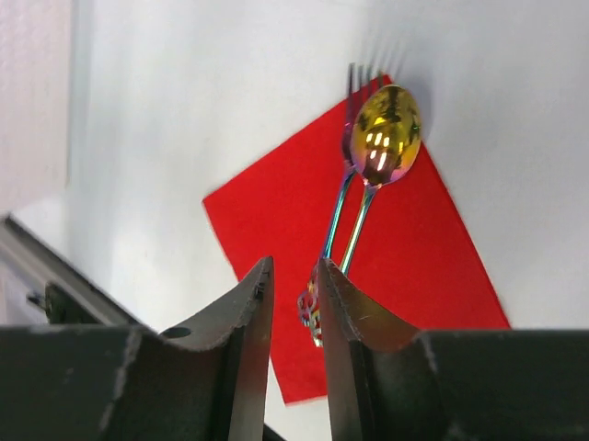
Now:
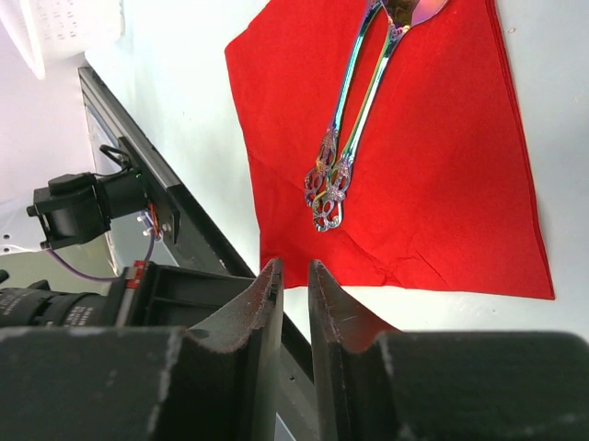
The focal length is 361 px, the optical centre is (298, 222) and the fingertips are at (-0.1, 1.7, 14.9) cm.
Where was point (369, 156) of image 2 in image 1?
[359, 277]
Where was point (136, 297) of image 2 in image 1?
out of view
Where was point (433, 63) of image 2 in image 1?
[403, 209]
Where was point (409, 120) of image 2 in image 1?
[389, 248]
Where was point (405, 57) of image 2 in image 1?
[380, 205]
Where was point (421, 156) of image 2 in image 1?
[404, 274]
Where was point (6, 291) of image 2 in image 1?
out of view
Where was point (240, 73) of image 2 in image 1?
[222, 218]
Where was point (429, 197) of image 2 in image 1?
[414, 306]
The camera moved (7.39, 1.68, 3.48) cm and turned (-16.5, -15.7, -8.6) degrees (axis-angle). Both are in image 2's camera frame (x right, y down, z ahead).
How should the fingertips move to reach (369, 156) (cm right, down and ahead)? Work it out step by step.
Same point in image 1: (359, 277)
Lens distortion: small
Without the rotation = (359, 277) rotated by (16.5, 15.7, 8.6) degrees = (466, 189)
Shift in x = 466 - 369 = 97 px
Pixels from centre = 466 - 298 = 168 px
Depth = (focal length · move right - pixels from centre · move ahead) / shift = (361 · 7.39 - 168 · 3.48) / 97 = (2667.79 - 584.64) / 97 = 2083.15 / 97 = 21.5 cm
Right of the camera = (x - centre x) · depth / focal length = (369 - 298) · 21.5 / 361 = 4.2 cm
Down from the camera = (y - centre y) · depth / focal length = (156 - 222) · 21.5 / 361 = -3.9 cm
Offset = (right, down, depth) - fingertips = (4.2, -3.9, 21.5) - (-0.1, 1.7, 14.9) = (4.3, -5.6, 6.6) cm
If I closed now, would that point be between the fingertips? no
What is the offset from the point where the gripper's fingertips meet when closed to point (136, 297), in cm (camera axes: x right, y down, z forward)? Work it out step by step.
Same point in image 1: out of view, so can't triangulate
Depth by eye ≈ 23.5 cm
Right of the camera = (x - centre x) · depth / focal length = (136 - 298) · 23.5 / 361 = -10.5 cm
Down from the camera = (y - centre y) · depth / focal length = (297 - 222) · 23.5 / 361 = 4.9 cm
Offset = (right, down, depth) - fingertips = (-10.5, 4.9, 23.5) - (-0.1, 1.7, 14.9) = (-10.4, 3.2, 8.6) cm
If I closed now, would that point be between the fingertips? no
